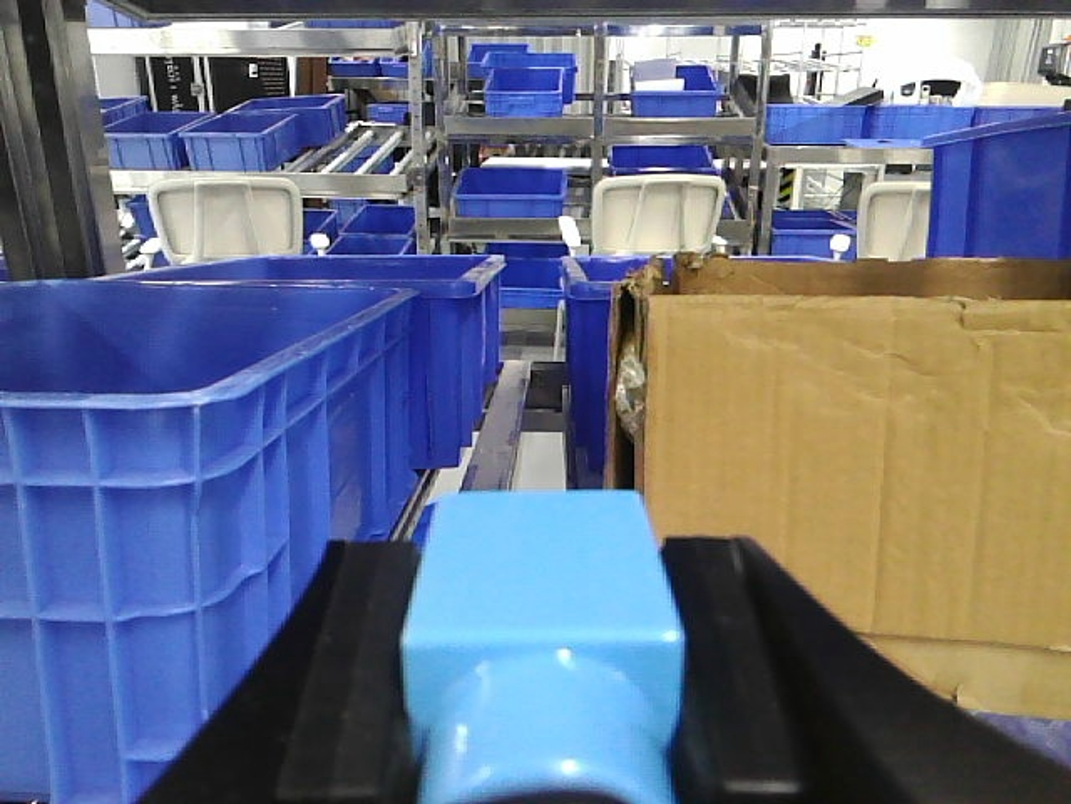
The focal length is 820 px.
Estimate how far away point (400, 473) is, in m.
0.674
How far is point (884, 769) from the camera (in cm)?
6.6
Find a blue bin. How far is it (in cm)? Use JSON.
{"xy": [186, 484], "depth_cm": 29.0}
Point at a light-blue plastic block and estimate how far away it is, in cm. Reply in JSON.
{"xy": [541, 620], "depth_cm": 8.8}
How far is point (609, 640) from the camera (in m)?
0.086
